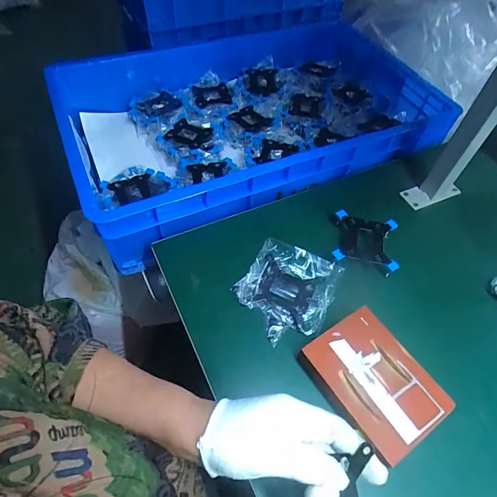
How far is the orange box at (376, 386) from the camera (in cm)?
40.0
